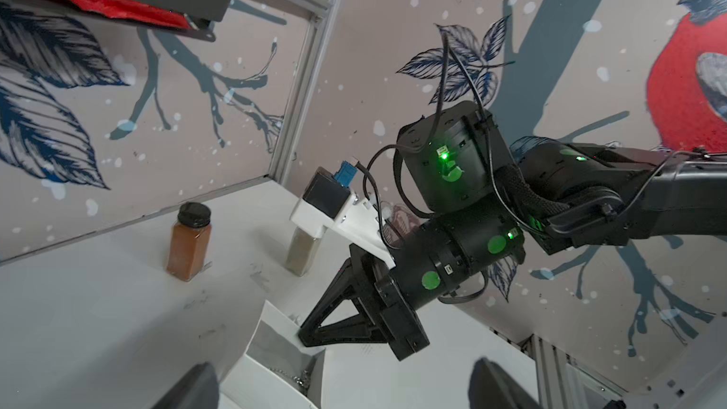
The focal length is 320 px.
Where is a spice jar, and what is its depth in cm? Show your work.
Position in the image: (191, 232)
Endpoints: (180, 278), (198, 203)
Span in pixels = √((198 - 180)² + (278 - 203)²) = 77 px
Actual span ≈ 11.2 cm
Depth = focal length · actual span / span in pixels = 320 · 11.2 / 77 = 46.5 cm
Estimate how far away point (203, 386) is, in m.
0.087
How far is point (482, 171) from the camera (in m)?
0.240
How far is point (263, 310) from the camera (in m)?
0.294
